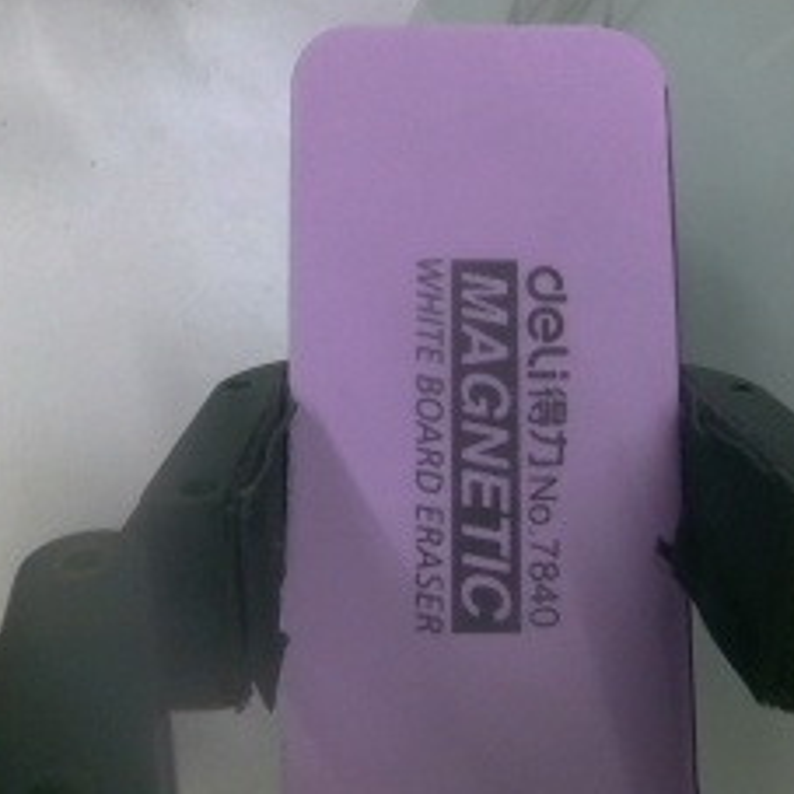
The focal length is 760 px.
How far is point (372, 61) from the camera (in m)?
0.088
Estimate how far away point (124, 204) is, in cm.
22.2
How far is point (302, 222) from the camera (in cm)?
8.8
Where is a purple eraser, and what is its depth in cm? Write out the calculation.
Location: (487, 662)
Edge pixels: (299, 410), (676, 410)
Span in the image = 676 - 299 = 377 px
Real span ≈ 4.3 cm
Depth = focal length × real span / span in the image = 760 × 4.3 / 377 = 8.7 cm
